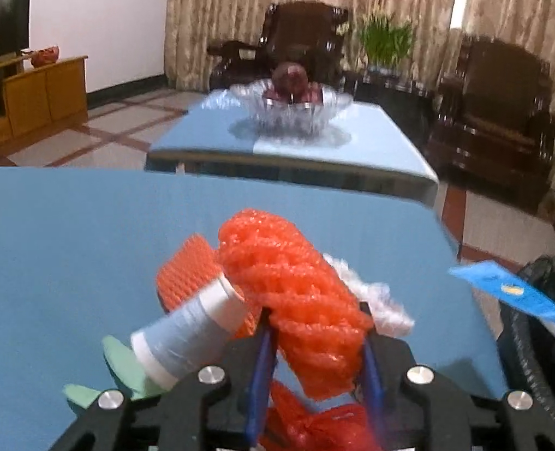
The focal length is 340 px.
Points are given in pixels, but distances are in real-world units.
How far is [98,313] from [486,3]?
2862 millimetres

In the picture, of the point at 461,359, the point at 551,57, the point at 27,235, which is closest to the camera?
the point at 461,359

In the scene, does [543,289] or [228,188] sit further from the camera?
[228,188]

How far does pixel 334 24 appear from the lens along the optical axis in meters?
2.30

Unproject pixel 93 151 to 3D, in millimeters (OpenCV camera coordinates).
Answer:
(-1217, -479, 1931)

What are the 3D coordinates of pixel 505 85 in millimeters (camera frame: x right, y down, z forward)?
(1578, -1020, 1825)

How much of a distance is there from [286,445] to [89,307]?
0.22m

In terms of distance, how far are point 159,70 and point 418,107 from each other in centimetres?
305.2

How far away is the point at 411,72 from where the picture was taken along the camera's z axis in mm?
2313

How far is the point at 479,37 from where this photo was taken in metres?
1.85

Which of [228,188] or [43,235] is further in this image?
[228,188]

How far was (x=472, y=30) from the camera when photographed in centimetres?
191.4

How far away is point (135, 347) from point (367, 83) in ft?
7.22

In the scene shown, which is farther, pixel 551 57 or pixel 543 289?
pixel 551 57

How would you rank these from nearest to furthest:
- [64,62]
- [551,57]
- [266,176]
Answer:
[266,176]
[551,57]
[64,62]

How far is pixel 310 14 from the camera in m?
2.37

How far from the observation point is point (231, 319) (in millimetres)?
172

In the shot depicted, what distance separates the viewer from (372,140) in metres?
0.73

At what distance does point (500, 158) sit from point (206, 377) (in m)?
2.03

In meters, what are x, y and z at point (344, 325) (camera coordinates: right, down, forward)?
(0.020, 0.030, 0.096)

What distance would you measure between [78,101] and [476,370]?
313.8 centimetres

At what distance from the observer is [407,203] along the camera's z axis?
489 millimetres

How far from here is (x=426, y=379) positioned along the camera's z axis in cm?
6.7
